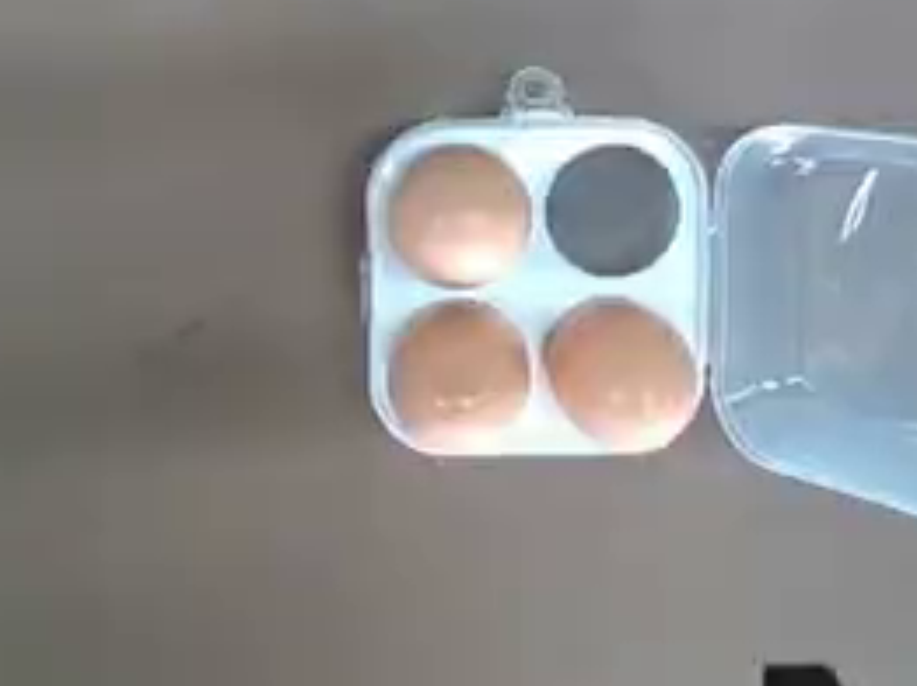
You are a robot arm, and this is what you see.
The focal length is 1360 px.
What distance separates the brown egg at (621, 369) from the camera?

Looks like 15.7in.

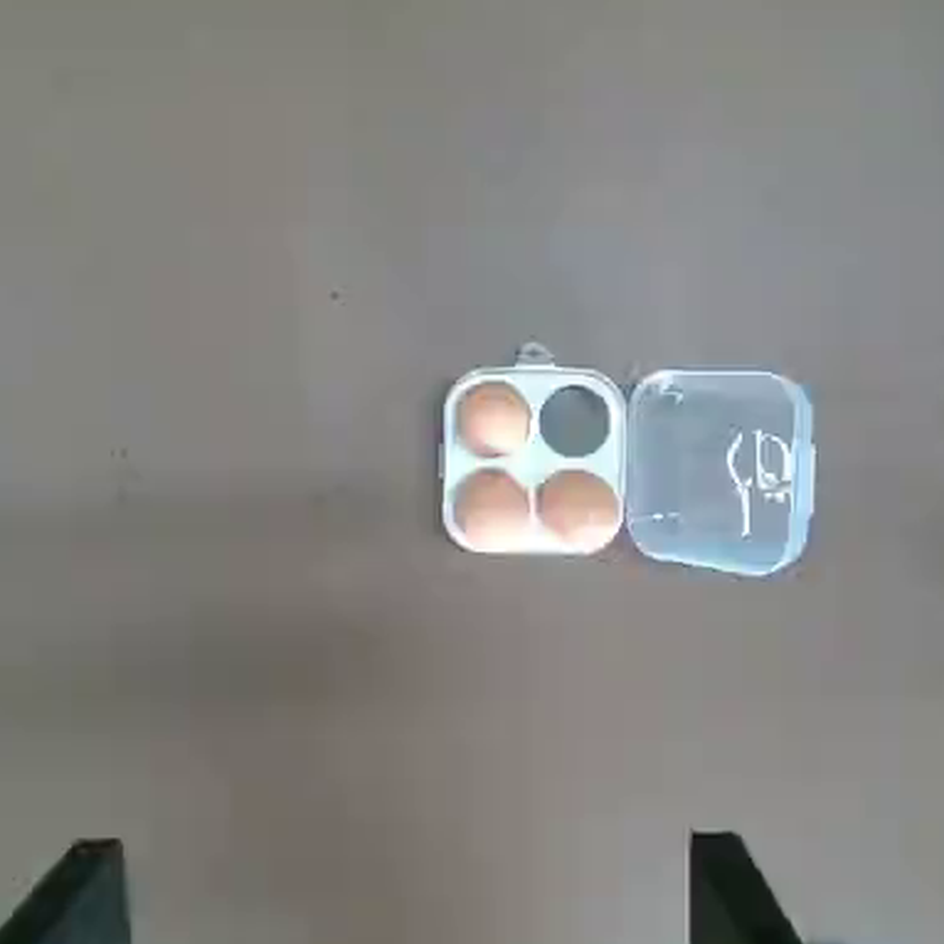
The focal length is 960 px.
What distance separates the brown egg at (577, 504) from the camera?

Looks like 20.7in.

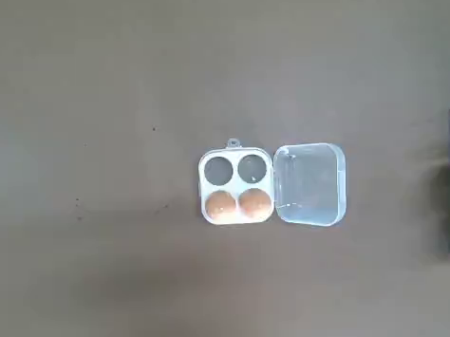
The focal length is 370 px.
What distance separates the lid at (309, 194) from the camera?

Looks like 19.6in.

